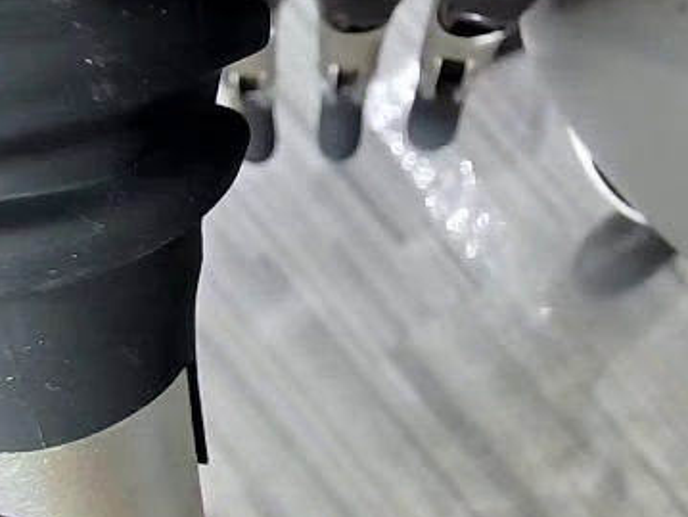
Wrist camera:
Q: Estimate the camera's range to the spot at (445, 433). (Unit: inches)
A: Along the camera's viewing axis, the spot at (445, 433) is 26.9 inches out.
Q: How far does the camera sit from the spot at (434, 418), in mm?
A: The depth of the spot at (434, 418) is 680 millimetres.
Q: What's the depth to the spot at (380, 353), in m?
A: Relative to the camera, the spot at (380, 353) sits at a depth of 0.665 metres.
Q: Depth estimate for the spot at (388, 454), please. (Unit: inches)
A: Relative to the camera, the spot at (388, 454) sits at a depth of 27.5 inches.
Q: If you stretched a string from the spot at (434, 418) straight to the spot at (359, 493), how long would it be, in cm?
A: The 3D distance between the spot at (434, 418) and the spot at (359, 493) comes to 13.3 centimetres.
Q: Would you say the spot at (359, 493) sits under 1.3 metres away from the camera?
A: Yes.
